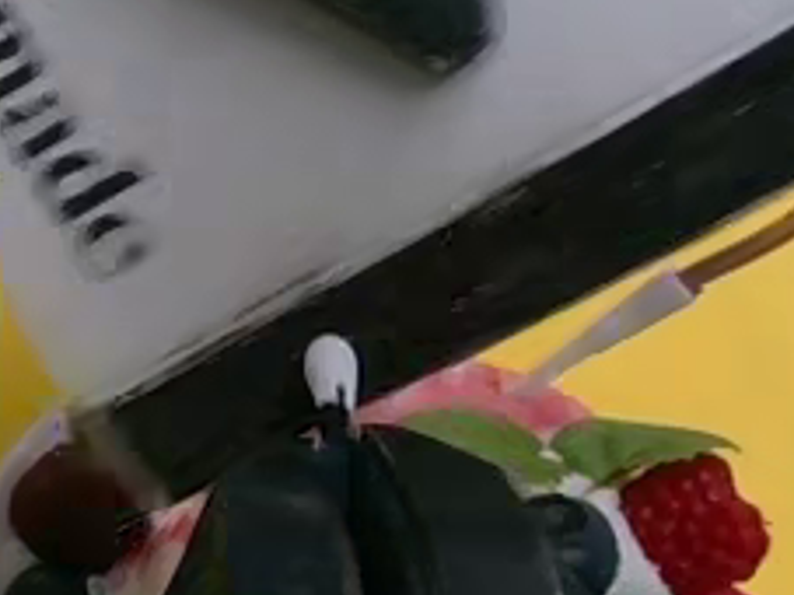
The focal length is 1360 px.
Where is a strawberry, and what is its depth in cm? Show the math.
Location: (697, 530)
Opposite edges: (667, 463), (726, 582)
Size in pixels = sqrt((726 - 667)^2 + (582 - 463)^2) = 133 px
True size ≈ 1.6 cm
Depth = focal length * true size / size in pixels = 1360 * 1.6 / 133 = 16.4 cm
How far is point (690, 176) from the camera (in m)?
0.103
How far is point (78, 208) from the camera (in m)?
0.110
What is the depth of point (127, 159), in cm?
10.8
